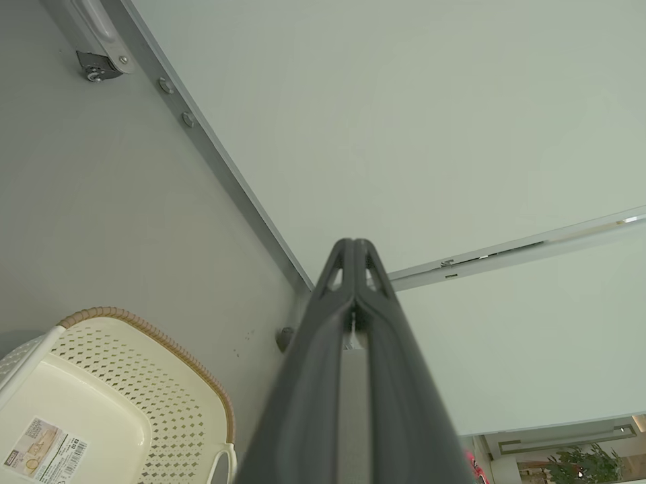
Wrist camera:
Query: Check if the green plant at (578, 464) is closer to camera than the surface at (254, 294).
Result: no
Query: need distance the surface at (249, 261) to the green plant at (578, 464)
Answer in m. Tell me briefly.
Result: About 5.144 m, straight-line.
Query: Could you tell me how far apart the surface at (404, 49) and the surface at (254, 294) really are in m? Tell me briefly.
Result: Roughly 0.658 m in a straight line.
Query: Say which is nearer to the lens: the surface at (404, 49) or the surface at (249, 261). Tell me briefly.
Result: the surface at (404, 49)
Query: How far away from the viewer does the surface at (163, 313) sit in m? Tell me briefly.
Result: Maybe 0.617 m.
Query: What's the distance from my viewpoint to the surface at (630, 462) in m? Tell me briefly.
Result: The depth is 3.323 m.
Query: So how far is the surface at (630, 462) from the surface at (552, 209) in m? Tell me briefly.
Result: 4.597 m or so.
